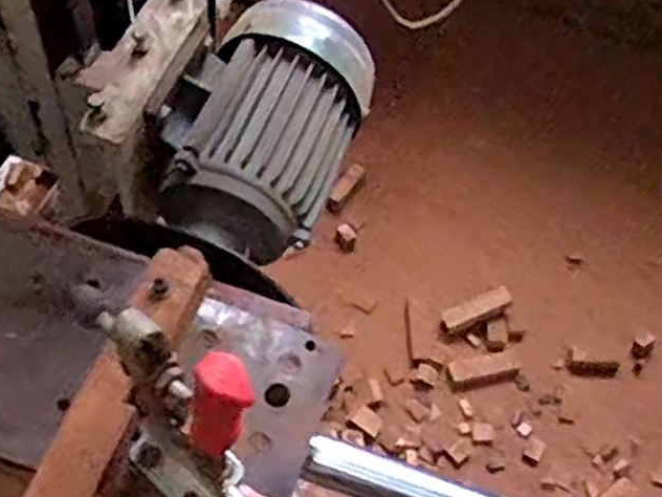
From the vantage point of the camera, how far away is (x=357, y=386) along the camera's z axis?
58.57 inches

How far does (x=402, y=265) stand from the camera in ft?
5.425

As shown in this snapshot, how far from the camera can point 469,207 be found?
169.4 centimetres

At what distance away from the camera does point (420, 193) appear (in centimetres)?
169.1

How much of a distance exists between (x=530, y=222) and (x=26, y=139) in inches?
44.06

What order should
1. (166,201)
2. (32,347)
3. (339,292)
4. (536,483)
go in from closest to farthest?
(32,347) → (166,201) → (536,483) → (339,292)

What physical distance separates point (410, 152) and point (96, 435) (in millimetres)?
1219

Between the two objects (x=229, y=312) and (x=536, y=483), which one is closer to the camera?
(x=229, y=312)

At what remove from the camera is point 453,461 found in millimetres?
1438

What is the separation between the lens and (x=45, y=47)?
2.401 ft

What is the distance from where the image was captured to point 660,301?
167.3 cm

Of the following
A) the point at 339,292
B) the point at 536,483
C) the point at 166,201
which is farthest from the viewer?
the point at 339,292

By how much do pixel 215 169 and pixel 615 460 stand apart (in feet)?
3.393

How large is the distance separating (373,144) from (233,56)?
846 millimetres

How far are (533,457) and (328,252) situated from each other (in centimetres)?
55.8

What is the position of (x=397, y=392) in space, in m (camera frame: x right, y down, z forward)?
(0.123, 0.266, 1.492)

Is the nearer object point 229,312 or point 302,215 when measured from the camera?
point 229,312

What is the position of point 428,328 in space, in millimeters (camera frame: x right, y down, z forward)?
(189, 155, 1560)

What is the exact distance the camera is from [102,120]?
71.6 cm

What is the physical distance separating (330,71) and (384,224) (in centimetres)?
87.9

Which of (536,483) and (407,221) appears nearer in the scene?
(536,483)

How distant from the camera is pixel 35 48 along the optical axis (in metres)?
0.731

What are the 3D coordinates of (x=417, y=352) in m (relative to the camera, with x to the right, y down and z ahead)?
(0.164, 0.198, 1.533)
